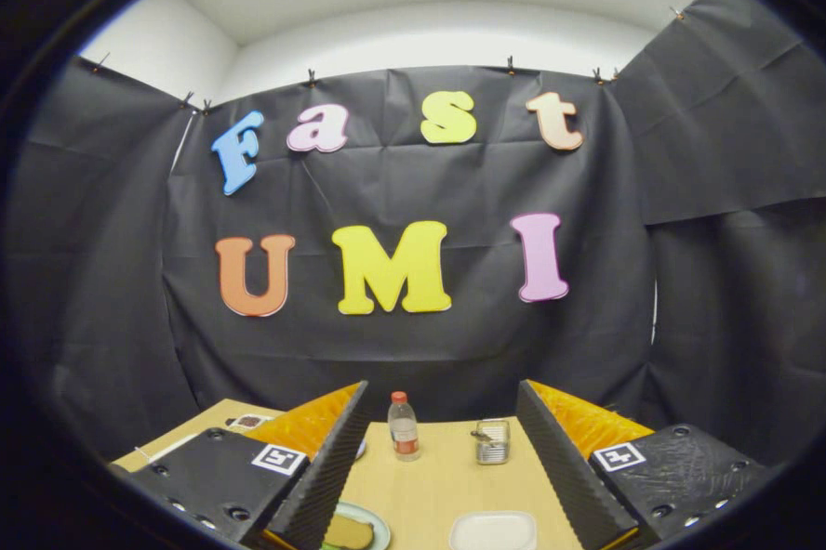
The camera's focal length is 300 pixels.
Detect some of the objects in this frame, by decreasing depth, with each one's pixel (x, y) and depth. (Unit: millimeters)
1. yellow letter: [448, 120]; 930 mm
2. orange letter: [552, 112]; 927 mm
3. black curtain: [472, 150]; 926 mm
4. pink letter: [321, 127]; 914 mm
5. yellow letter: [416, 258]; 904 mm
6. blue letter: [240, 141]; 899 mm
7. pink letter: [543, 281]; 890 mm
8. orange letter: [232, 252]; 866 mm
9. plastic bottle: [402, 423]; 532 mm
10. small metal basket: [492, 442]; 515 mm

